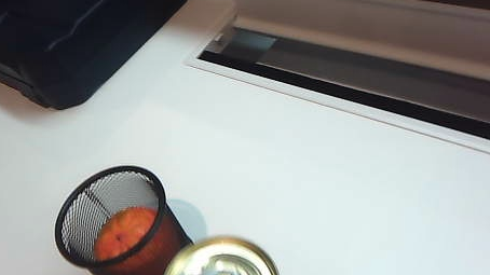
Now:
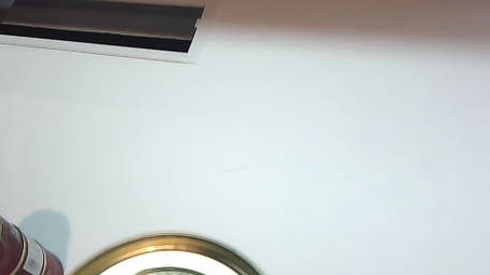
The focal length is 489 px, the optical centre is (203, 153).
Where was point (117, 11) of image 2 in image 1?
[421, 77]
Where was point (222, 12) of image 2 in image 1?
out of view
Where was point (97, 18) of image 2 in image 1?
[394, 82]
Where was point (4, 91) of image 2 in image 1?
[271, 145]
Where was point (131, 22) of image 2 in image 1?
[440, 93]
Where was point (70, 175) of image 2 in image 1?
[344, 274]
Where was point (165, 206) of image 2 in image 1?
out of view
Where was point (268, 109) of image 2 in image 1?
out of view
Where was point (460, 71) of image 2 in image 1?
out of view
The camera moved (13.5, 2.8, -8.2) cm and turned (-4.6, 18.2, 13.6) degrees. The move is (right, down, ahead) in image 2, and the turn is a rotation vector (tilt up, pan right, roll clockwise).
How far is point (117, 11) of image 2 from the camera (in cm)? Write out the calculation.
In image 1: (421, 77)
Lens distortion: small
Corrected for the turn = (421, 77) rotated by (4.6, -18.2, -13.6) degrees = (230, 15)
Shift in x = 230 - 117 = 113 px
Pixels from centre = 230 - 203 = 27 px
Depth = (focal length * move right - pixels from centre * move ahead) / shift = (489 * 13.5 - 27 * (-8.2)) / 113 = (6601.5 - (-221.4)) / 113 = 6822.9 / 113 = 60.4 cm
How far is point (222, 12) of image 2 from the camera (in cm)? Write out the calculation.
In image 1: out of view, so can't triangulate
Estimated depth ~ 57.6 cm
